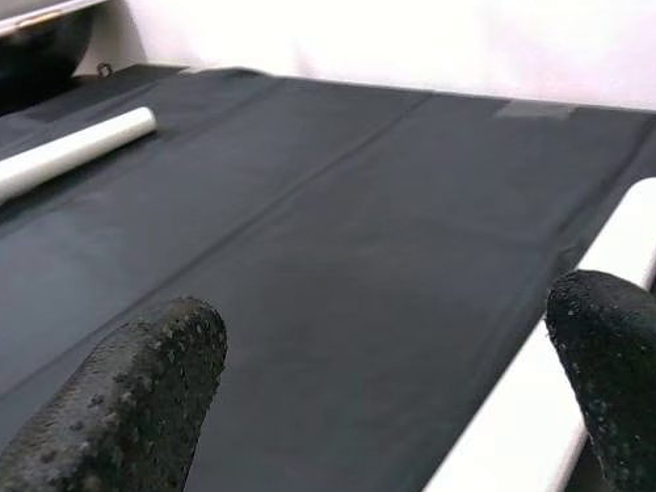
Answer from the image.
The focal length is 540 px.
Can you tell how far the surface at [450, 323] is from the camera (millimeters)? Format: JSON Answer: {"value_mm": 280}
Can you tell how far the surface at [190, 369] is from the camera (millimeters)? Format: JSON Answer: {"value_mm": 83}
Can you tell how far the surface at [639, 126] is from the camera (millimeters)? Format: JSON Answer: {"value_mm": 403}
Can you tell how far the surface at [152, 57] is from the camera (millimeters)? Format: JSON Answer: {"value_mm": 941}
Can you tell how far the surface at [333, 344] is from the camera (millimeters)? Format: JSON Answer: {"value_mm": 285}
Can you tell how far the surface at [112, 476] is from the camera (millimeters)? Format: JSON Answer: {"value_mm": 61}
